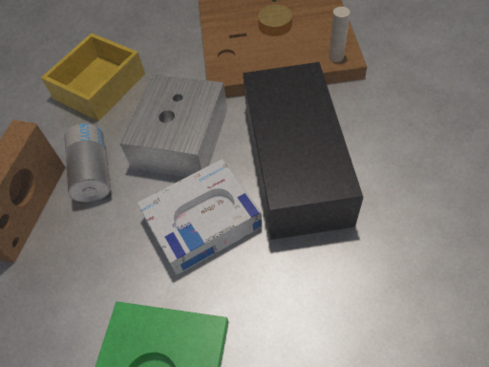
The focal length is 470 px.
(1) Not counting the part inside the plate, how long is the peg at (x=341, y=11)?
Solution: 5.1 centimetres.
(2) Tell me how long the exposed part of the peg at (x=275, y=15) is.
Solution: 1.2 centimetres.
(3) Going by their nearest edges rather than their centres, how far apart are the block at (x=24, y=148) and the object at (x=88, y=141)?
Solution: 0.7 centimetres.
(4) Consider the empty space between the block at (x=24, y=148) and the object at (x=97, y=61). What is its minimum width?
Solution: 5.7 centimetres.
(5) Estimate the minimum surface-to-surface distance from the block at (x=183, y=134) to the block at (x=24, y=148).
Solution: 6.1 centimetres.
